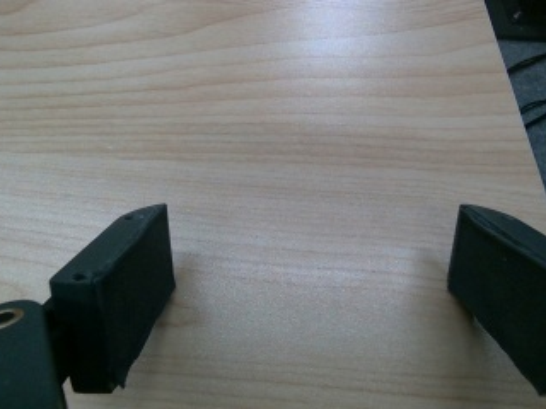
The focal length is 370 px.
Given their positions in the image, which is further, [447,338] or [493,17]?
[493,17]

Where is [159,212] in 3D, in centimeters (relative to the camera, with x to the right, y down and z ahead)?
(-2.5, 0.2, 8.3)

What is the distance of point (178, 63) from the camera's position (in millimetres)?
146

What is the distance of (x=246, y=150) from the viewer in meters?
0.125

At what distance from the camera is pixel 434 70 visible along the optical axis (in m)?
0.142

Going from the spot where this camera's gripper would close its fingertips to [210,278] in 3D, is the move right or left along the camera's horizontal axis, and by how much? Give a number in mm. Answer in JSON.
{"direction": "left", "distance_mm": 29}

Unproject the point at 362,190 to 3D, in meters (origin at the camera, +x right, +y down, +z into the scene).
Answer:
(0.028, -0.005, 0.117)

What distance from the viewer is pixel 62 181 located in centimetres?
12.1

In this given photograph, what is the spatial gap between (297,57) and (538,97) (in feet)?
4.271

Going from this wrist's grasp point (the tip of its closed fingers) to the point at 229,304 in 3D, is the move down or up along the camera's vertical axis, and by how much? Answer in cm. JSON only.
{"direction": "down", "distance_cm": 2.1}

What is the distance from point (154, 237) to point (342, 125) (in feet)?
0.258

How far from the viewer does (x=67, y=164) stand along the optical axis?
0.406ft

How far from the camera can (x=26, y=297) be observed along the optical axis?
10.3cm

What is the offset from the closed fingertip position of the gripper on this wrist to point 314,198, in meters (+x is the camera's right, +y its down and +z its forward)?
(0.002, -0.008, 0.004)

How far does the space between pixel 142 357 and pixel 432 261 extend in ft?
0.271

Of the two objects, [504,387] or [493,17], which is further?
[493,17]

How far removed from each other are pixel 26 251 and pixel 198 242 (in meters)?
0.050

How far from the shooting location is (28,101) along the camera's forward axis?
5.43 inches

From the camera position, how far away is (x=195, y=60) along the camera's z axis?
0.483 ft

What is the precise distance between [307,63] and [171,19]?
0.064 m

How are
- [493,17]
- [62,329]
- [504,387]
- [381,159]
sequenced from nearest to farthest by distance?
[62,329]
[504,387]
[381,159]
[493,17]

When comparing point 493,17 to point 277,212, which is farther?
point 493,17

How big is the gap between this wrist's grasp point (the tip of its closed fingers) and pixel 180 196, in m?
0.042

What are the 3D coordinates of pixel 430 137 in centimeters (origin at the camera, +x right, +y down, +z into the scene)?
(5.4, -2.3, 12.6)

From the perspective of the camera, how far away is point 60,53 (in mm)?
151

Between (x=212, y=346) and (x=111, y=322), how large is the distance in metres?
0.038

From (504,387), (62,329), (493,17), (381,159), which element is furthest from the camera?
(493,17)
